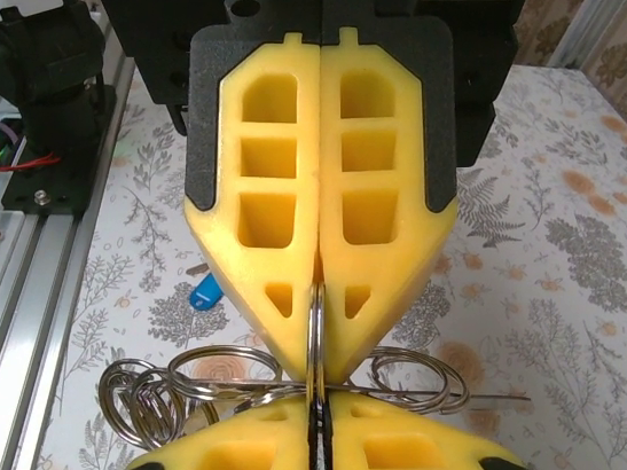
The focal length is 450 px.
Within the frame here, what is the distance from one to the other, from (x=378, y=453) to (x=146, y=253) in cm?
36.2

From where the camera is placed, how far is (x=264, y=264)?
0.266 ft

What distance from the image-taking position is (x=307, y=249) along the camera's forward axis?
81 mm

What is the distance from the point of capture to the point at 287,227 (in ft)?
0.293

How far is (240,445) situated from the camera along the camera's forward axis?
70 mm

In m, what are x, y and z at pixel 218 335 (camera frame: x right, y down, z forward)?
(-0.076, 0.080, 0.356)

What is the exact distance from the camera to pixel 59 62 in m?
0.369

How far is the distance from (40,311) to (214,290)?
0.136m

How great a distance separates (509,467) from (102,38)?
0.451 meters

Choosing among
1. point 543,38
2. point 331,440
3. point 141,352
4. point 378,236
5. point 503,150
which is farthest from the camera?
point 543,38

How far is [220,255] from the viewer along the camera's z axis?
0.082m

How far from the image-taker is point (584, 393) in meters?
0.369

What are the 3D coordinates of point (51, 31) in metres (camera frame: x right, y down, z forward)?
(-0.210, -0.163, 0.356)

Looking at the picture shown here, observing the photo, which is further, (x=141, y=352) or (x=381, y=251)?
(x=141, y=352)

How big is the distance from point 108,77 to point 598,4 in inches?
30.34

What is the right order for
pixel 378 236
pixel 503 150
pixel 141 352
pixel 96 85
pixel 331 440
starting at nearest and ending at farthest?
pixel 331 440
pixel 378 236
pixel 141 352
pixel 96 85
pixel 503 150

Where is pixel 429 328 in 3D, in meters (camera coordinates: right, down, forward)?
(0.101, 0.082, 0.389)

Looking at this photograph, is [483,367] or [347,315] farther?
[483,367]

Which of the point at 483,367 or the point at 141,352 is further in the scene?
the point at 483,367

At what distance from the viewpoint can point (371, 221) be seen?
0.290 feet

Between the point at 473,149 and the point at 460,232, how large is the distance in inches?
13.64

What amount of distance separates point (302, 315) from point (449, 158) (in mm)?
40

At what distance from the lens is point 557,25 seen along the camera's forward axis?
2.549ft
